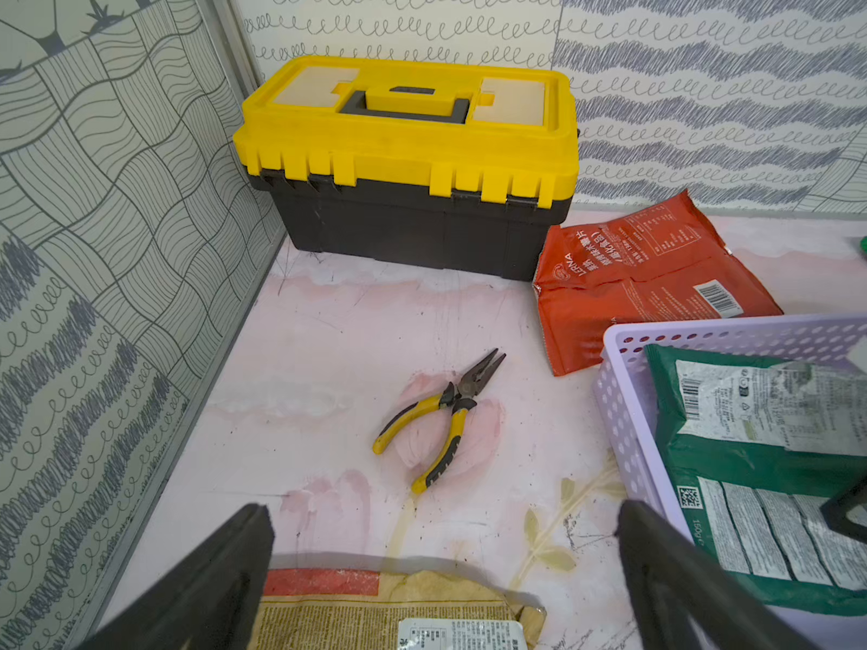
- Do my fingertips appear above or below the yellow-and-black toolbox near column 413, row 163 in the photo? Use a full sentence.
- The fingertips appear below the yellow-and-black toolbox near column 413, row 163 in the photo.
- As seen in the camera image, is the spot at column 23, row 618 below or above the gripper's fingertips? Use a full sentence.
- In the camera image, the spot at column 23, row 618 is below the gripper's fingertips.
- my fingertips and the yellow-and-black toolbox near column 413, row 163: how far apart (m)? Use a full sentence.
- From the fingertips, the distance to the yellow-and-black toolbox near column 413, row 163 comes to 0.323 m.
